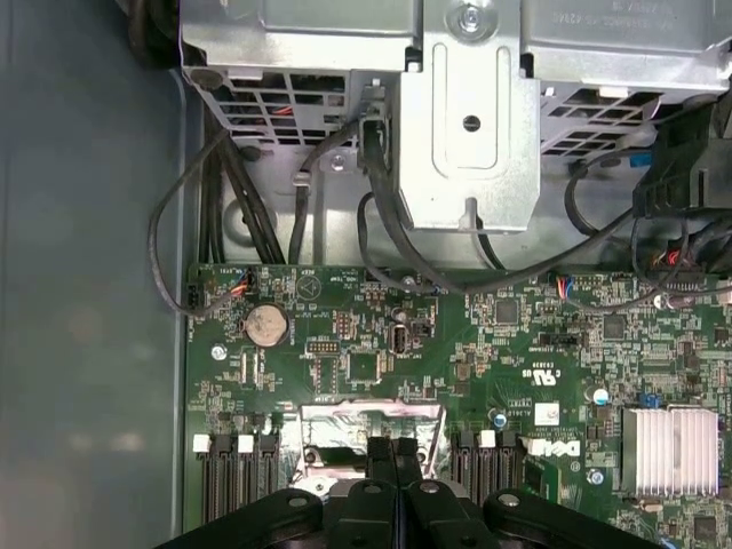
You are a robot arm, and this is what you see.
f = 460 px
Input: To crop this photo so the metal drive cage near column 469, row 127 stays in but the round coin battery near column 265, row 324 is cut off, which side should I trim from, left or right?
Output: left
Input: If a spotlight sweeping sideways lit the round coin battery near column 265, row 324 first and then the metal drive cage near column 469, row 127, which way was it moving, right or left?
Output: right
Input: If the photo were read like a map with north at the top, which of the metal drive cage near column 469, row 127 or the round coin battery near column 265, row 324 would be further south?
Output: the round coin battery
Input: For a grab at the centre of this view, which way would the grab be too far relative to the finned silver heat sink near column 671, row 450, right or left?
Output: left
